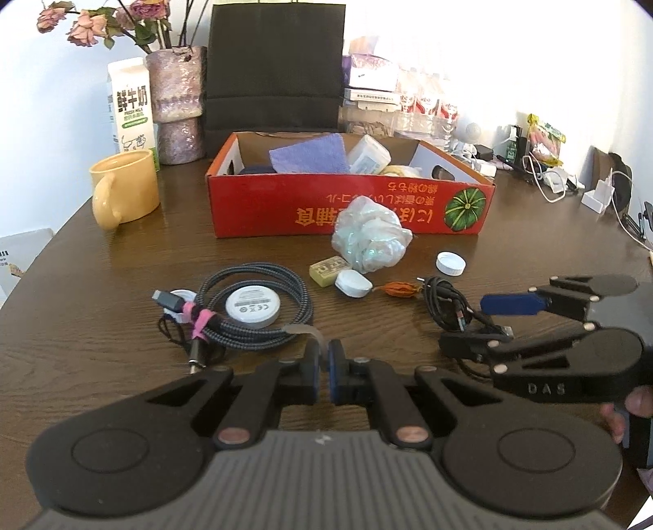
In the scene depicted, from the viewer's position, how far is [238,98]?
49.0cm

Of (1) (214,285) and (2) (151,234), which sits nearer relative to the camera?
(1) (214,285)

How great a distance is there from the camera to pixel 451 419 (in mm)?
64

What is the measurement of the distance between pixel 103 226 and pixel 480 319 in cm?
40.0

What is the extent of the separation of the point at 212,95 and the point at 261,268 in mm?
429

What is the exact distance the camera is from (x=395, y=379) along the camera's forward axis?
8.6 cm

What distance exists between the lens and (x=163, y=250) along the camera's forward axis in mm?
292

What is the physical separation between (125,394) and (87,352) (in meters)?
0.059

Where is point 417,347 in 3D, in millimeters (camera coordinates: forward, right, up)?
(210, 68, -55)

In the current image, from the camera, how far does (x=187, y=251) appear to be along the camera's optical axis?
29.1 centimetres

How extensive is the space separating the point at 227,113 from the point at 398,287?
0.473 m

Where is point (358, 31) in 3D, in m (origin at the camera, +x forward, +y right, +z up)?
(0.524, 0.076, 0.541)

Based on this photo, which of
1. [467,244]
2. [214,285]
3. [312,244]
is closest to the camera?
[214,285]

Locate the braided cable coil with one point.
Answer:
[253,341]

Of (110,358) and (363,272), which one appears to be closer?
(110,358)

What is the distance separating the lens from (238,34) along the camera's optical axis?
41.5 cm

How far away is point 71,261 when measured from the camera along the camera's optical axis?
10.40 inches

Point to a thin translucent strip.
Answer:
(306, 330)

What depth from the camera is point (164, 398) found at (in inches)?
2.77
